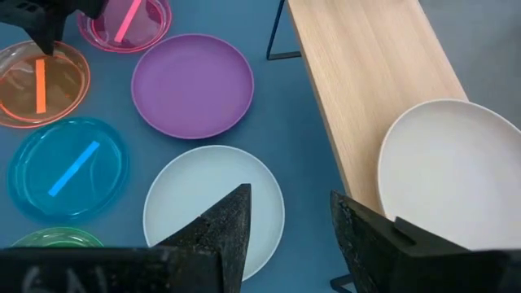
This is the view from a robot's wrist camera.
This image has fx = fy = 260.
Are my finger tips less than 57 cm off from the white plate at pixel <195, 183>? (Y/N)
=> Y.
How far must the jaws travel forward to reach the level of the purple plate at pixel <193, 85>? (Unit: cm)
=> 35.9 cm.
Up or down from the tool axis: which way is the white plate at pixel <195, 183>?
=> Down.
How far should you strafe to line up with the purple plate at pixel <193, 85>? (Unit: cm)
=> 12.7 cm left.
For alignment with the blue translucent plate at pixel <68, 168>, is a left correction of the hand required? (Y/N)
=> Y.
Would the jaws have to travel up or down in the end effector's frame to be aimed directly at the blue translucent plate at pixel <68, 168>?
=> Down.
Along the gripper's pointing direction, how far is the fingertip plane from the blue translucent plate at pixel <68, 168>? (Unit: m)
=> 0.252 m.
